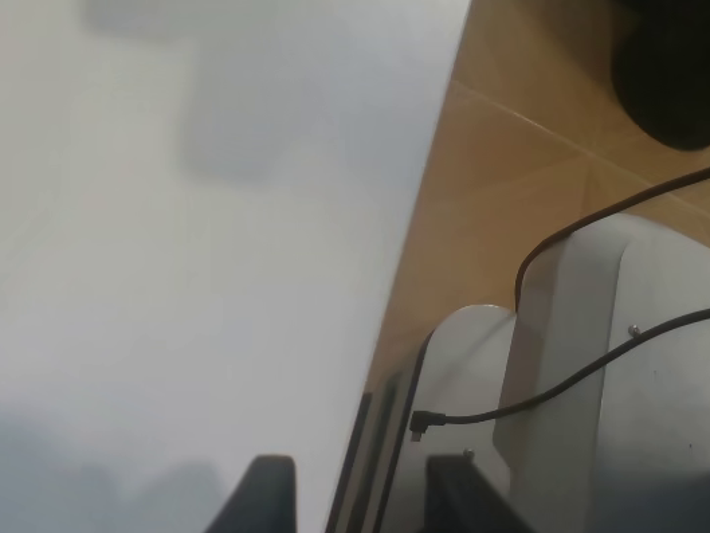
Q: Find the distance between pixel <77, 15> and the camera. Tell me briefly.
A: That's 20.7 cm.
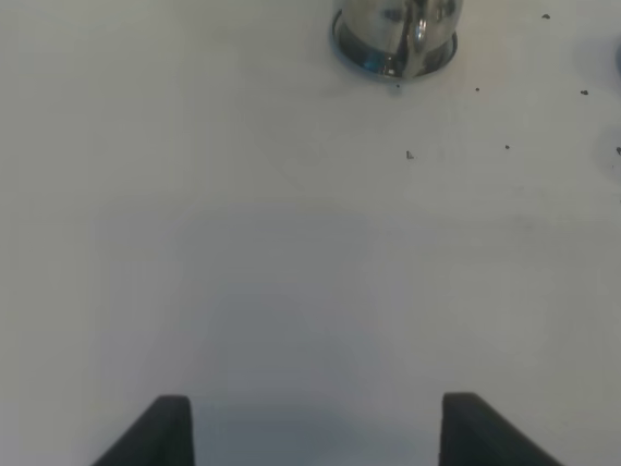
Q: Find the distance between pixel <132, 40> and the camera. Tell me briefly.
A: That's 47.5 cm.
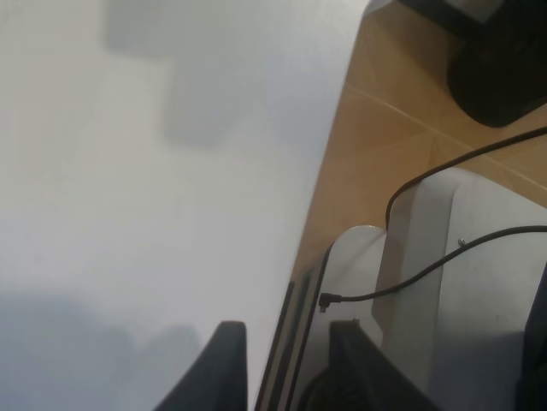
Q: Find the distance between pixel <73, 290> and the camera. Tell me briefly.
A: That's 17.1 cm.
